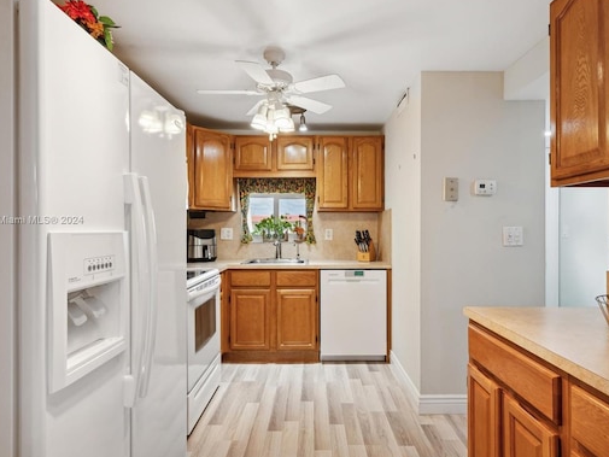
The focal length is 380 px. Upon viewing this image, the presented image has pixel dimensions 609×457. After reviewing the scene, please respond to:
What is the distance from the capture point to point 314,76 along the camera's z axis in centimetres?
266

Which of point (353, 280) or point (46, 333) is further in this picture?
point (353, 280)

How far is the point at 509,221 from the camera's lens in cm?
257

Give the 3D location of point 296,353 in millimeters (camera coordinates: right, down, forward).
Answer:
(-76, 1195, 3624)

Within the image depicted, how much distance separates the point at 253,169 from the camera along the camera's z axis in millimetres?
3949

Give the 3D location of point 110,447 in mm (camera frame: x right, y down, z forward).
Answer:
(-598, 677, 1194)

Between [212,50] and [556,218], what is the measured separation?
3652mm

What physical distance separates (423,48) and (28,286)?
2264mm

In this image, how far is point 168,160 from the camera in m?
1.67

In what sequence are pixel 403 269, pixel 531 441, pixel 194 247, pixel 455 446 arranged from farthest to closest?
pixel 194 247
pixel 403 269
pixel 455 446
pixel 531 441

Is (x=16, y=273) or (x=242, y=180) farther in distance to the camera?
(x=242, y=180)

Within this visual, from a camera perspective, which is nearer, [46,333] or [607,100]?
[46,333]

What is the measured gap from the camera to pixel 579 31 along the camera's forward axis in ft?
4.24

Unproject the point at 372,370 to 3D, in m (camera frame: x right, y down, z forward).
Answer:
(0.60, 1.26, 3.34)

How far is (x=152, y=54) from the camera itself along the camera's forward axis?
2.35 m

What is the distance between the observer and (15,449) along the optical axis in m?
0.93

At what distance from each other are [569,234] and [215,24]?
3750mm

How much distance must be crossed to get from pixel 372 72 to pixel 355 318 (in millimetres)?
2155

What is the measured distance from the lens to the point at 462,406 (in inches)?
100

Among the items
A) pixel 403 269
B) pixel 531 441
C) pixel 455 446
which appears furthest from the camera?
pixel 403 269

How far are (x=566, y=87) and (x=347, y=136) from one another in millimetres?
2582

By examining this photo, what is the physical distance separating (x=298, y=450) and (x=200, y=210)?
2469mm

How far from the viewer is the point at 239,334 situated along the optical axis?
3.59 metres
